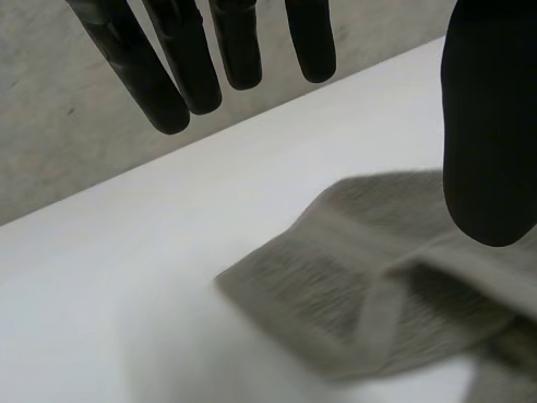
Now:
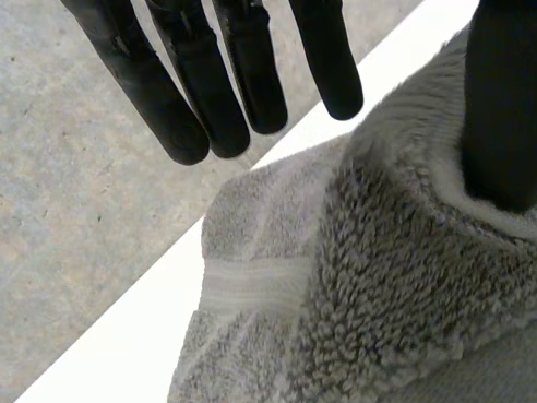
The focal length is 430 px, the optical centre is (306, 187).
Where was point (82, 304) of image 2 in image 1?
[19, 191]
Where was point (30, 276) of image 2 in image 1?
out of view
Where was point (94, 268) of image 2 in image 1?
[46, 160]
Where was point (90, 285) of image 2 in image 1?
[35, 176]
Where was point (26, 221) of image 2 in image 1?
out of view
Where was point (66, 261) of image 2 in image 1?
[18, 142]
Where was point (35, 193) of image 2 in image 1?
[11, 59]
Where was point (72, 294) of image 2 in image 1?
[12, 178]
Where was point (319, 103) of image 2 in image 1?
[325, 85]
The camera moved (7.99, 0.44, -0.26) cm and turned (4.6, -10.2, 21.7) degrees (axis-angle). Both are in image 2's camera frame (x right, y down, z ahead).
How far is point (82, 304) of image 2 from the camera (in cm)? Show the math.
Same point in image 1: (19, 191)
Lens distortion: small
With the camera's turn undone = (19, 191) rotated by (-4.6, 10.2, -21.7) degrees = (140, 307)
Disparity in x = 140 − 82 = 58 px
Pixels from centre = 140 − 306 = -166 px
Depth = (focal length × move right − pixels from centre × move ahead) / disparity = (430 × 7.99 − (-166) × (-0.26)) / 58 = (3435.7 − 43.16) / 58 = 3392.54 / 58 = 58.5 cm
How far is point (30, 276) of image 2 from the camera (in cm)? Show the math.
Same point in image 1: out of view, so can't triangulate
Depth by eye ≈ 55.6 cm
